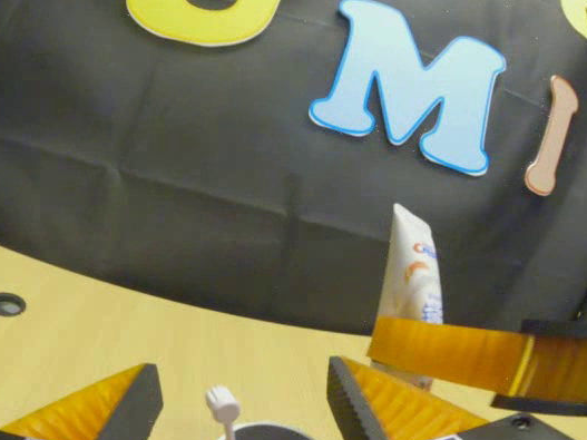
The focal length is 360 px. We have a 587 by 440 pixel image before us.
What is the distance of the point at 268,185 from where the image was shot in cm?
64.6

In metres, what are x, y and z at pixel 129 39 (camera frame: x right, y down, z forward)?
(-0.281, -0.368, 0.511)

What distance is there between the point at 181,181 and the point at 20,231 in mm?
362

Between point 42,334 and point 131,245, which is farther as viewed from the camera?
point 131,245

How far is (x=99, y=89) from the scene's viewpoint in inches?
20.67

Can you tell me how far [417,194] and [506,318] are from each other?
0.48 meters

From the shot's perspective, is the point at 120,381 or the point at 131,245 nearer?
the point at 120,381

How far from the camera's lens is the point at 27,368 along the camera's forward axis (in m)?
0.29

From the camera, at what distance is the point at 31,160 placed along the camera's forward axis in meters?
0.53

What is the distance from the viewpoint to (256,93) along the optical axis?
1.947 feet

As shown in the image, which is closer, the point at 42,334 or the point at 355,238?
the point at 42,334

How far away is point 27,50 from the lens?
0.46 metres

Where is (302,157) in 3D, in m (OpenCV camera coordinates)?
(0.018, -0.129, 0.645)

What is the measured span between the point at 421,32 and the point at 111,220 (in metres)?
0.77

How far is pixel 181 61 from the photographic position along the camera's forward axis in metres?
0.55

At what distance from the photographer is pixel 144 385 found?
0.391 feet

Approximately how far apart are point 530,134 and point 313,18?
602mm

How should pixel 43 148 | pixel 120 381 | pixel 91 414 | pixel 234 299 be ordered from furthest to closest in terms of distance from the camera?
1. pixel 234 299
2. pixel 43 148
3. pixel 120 381
4. pixel 91 414

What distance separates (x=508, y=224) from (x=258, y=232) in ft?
1.95

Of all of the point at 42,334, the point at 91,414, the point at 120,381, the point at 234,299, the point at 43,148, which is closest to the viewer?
the point at 91,414

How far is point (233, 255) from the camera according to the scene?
0.67 metres

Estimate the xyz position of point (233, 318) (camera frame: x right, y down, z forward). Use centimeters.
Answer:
(-10.1, 19.6, 59.7)

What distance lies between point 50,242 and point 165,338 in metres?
0.34
